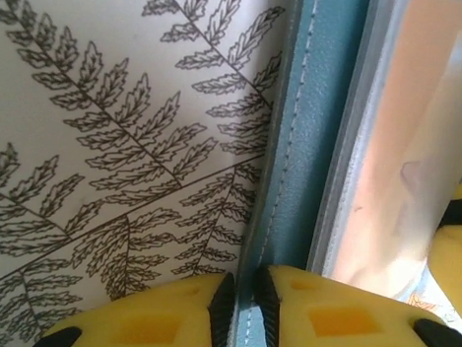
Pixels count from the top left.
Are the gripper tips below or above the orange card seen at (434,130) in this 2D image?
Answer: below
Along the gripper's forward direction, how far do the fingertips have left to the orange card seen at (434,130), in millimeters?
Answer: 11 millimeters
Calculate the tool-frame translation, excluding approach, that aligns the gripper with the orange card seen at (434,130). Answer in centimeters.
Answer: right 4.3 centimeters, then up 3.5 centimeters
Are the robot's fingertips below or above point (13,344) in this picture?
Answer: above
